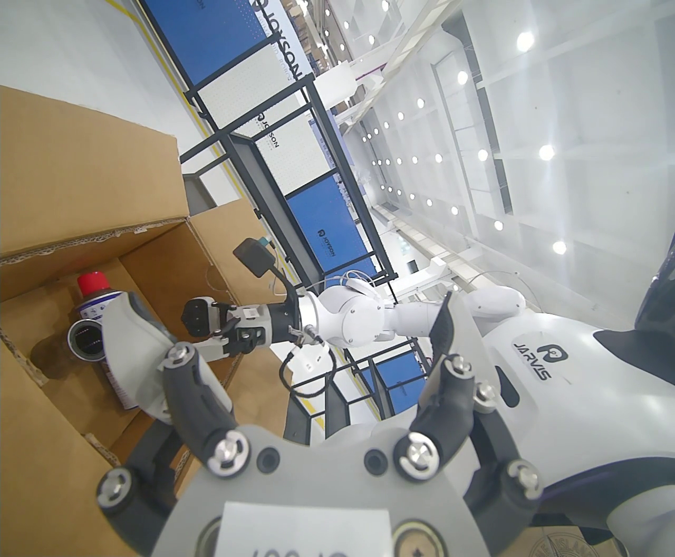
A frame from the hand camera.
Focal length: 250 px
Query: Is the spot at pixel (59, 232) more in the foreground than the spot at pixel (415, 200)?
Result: Yes.
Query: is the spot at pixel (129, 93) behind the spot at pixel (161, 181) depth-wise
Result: Yes.
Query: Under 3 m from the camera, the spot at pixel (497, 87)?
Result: No.
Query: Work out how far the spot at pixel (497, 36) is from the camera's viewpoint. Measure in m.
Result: 3.65
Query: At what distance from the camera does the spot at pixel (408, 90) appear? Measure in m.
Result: 5.50
